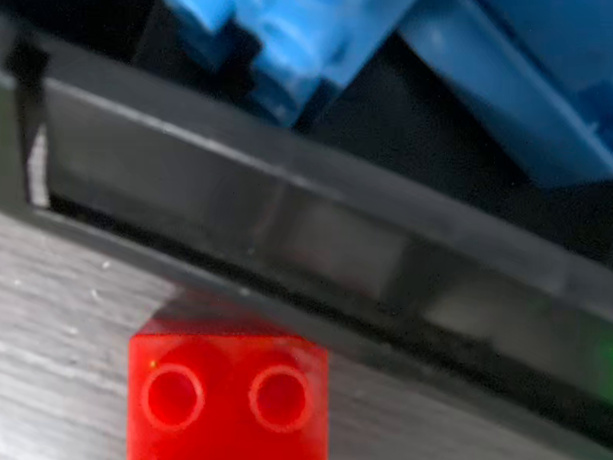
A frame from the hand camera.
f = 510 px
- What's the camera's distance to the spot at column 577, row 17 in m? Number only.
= 0.069
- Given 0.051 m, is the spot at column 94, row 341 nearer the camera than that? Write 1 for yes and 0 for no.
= 0
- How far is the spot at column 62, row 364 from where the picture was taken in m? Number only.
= 0.094
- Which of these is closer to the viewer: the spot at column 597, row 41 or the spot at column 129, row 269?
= spot at column 597, row 41
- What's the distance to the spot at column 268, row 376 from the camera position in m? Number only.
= 0.080
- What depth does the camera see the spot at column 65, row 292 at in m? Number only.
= 0.094
